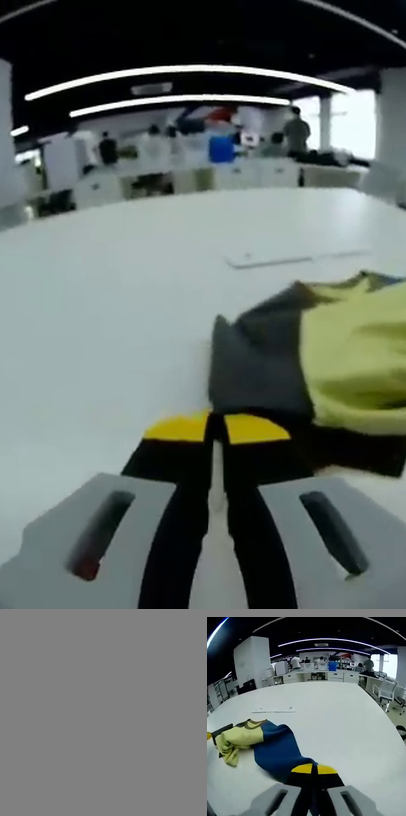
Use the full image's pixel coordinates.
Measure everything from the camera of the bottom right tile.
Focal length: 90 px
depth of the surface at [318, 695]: 53 cm
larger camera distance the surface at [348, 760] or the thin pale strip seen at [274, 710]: The thin pale strip seen at [274, 710]
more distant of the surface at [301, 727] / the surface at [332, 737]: The surface at [301, 727]
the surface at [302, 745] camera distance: 23 cm
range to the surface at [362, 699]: 44 cm
